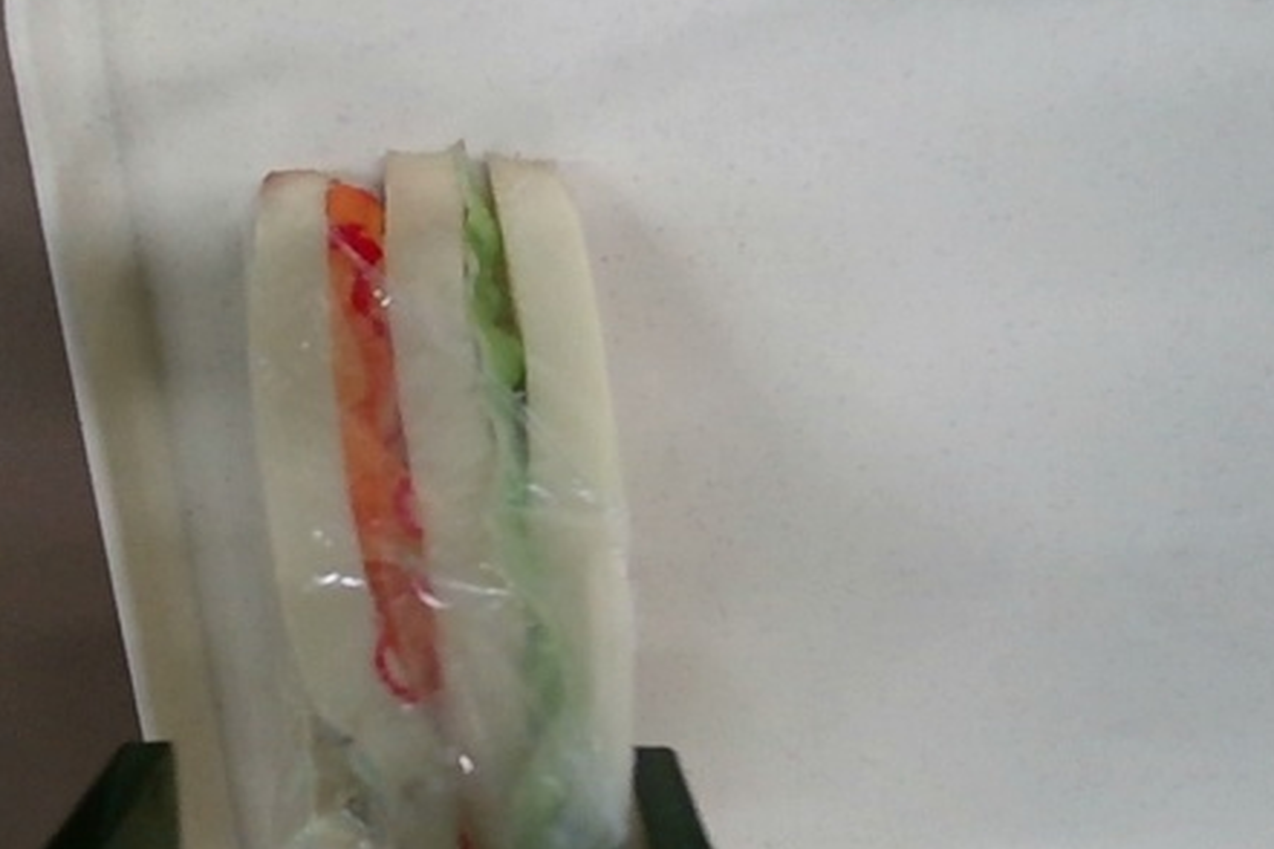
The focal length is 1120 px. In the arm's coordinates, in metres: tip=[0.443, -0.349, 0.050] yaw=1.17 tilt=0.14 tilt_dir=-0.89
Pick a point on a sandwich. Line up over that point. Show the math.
Sandwich: pixel (437, 590)
Going straight down, the gripper lands at: (404, 789)
Gap right in the picture ≈ 0.008 m
Gap up in the picture ≈ 0.040 m
Picture right, in the arm's axes = (cos(yaw), sin(yaw)) = (cos(1.17), sin(1.17)) = (0.390, 0.921)
Picture up, in the arm's axes = (-sin(yaw), cos(yaw)) = (-0.921, 0.390)
Move = gap right · picture right + gap up · picture up = 0.008 · (0.390, 0.921) + 0.040 · (-0.921, 0.390) = (-0.034, 0.023) m
New position = tip + move = (0.443, -0.349) + (-0.034, 0.023) = (0.409, -0.326) m
Length of the move = √((-0.034)² + 0.023²) = 0.041 m
Already lined up (within 0.02 m)? 0.041 ≥ 0.02, so no
